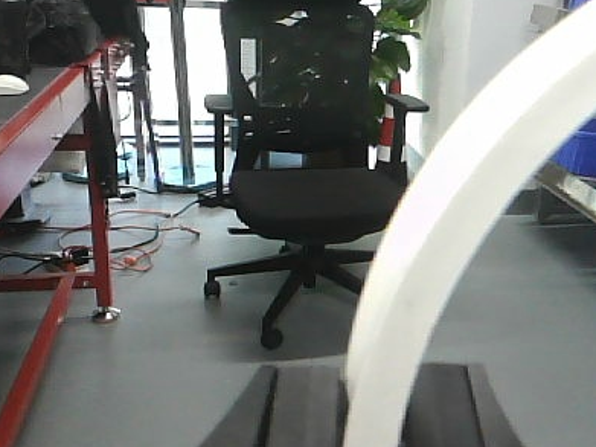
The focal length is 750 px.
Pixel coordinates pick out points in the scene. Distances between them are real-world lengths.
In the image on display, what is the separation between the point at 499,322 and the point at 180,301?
0.983 m

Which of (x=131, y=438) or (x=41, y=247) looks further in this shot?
(x=41, y=247)

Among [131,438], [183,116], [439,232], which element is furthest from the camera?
[183,116]

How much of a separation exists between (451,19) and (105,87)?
1462mm

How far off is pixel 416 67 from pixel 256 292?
1.463 m

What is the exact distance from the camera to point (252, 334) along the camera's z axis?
7.170 ft

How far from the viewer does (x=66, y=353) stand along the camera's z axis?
2.111m

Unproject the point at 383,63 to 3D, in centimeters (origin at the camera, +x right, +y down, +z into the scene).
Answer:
(35.3, -66.3, 306.9)

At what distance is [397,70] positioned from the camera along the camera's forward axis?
3071 mm

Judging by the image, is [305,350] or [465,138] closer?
[465,138]

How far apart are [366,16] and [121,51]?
0.780 meters

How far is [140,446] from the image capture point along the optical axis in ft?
5.735

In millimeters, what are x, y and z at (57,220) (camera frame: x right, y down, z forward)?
(-903, -14, 2927)

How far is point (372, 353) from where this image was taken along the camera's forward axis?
8.4 centimetres

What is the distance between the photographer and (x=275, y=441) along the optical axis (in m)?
0.090

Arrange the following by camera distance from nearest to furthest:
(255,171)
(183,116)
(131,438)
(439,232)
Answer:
(439,232), (131,438), (255,171), (183,116)

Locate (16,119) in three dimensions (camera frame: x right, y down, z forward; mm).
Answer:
(-511, -190, 1416)

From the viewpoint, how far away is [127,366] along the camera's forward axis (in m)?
2.045

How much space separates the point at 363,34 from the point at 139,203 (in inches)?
48.96

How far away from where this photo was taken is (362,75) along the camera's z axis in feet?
7.831

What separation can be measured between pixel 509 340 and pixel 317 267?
613 millimetres

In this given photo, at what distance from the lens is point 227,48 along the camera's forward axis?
2326 millimetres

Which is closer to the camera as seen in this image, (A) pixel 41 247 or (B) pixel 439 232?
(B) pixel 439 232
